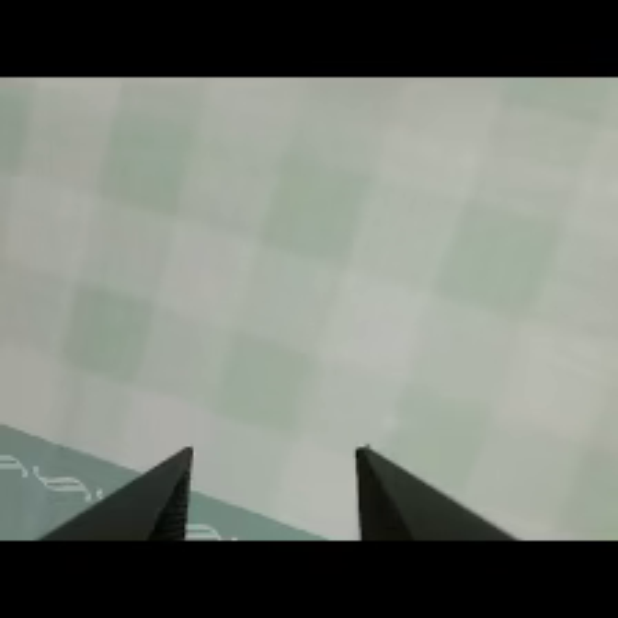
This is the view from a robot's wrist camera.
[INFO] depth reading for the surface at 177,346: 0.30 meters
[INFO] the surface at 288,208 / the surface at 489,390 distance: 0.12 meters
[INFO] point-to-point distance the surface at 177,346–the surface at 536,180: 0.17 meters
